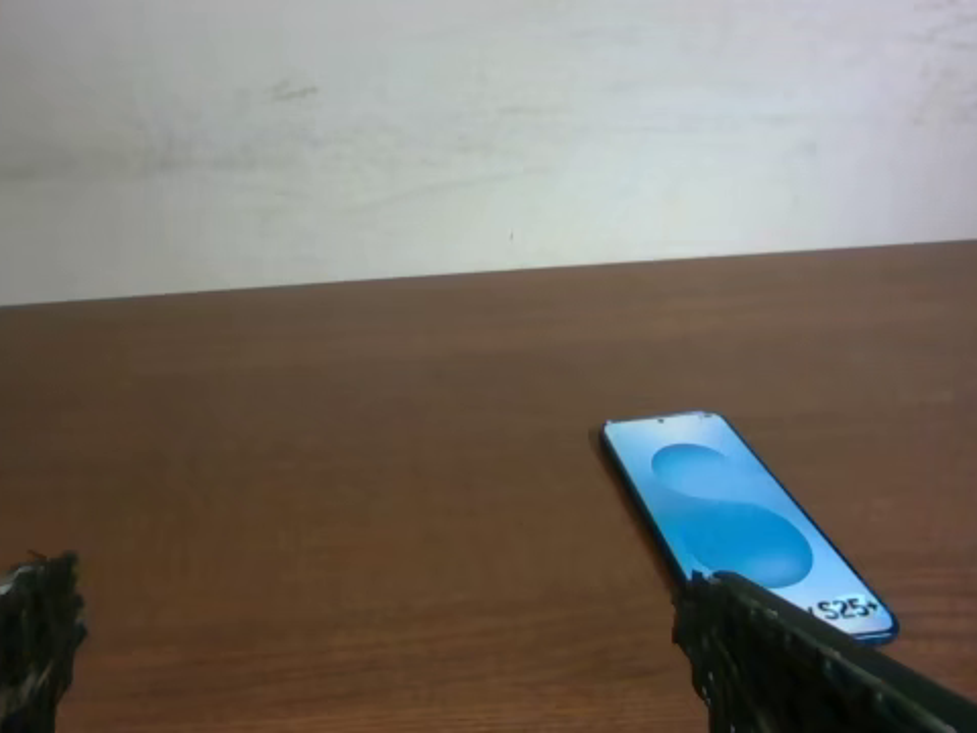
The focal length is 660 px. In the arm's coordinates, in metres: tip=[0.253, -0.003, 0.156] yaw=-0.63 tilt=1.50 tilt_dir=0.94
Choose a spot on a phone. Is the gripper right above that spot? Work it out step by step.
Phone: pixel (729, 522)
Going straight down, the gripper lands: below the picture
Error right in the picture ≈ 0.156 m
Error up in the picture ≈ 0.180 m
Picture right, in the arm's axes = (cos(yaw), sin(yaw)) = (cos(-0.63), sin(-0.63)) = (0.808, -0.589)
Picture up, in the arm's axes = (-sin(yaw), cos(yaw)) = (0.589, 0.808)
Move = error right * picture right + error up * picture up = 0.156 * (0.808, -0.589) + 0.180 * (0.589, 0.808) = (0.232, 0.054) m
Goal = tip + move = (0.253, -0.003) + (0.232, 0.054) = (0.485, 0.051) m
Length of the move = sqrt(0.232^2 + 0.054^2) = 0.238 m
Lined up (within 0.02 m)? 0.238 >= 0.02, so no
